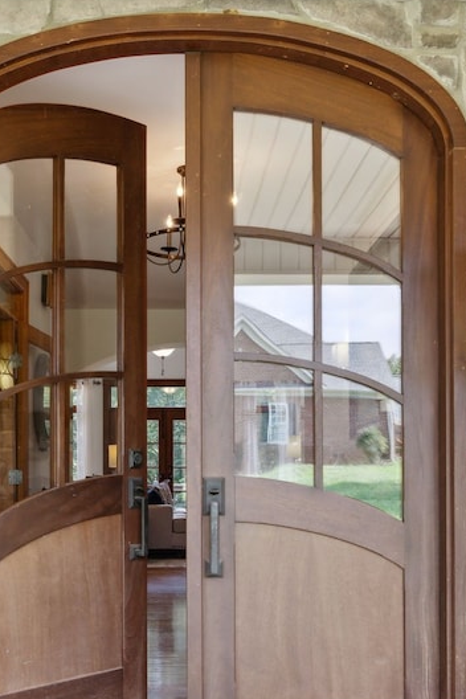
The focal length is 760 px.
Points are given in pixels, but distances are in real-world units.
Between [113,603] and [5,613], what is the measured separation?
460 millimetres

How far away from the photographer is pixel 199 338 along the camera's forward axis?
8.16 feet

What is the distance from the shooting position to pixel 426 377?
2.53 m

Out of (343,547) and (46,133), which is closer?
(343,547)

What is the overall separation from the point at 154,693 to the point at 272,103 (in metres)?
2.72

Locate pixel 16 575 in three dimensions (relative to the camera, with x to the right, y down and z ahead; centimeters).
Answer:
(-75, 78, 252)

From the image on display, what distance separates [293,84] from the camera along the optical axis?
267cm

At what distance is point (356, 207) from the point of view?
2.63m

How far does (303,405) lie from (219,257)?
56 centimetres

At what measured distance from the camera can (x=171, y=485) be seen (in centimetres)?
1121

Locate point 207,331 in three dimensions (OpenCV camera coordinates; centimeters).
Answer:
(-9, -5, 250)

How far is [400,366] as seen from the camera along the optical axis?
2550mm

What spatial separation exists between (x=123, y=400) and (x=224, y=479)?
723mm

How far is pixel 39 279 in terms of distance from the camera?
282 centimetres

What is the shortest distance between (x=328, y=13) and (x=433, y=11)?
0.33 meters

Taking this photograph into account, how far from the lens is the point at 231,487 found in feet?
7.97

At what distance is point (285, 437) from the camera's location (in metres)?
2.48

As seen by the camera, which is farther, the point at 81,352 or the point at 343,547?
the point at 81,352

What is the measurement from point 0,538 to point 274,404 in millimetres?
1034

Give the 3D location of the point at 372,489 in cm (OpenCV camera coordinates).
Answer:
(46, 46, 249)
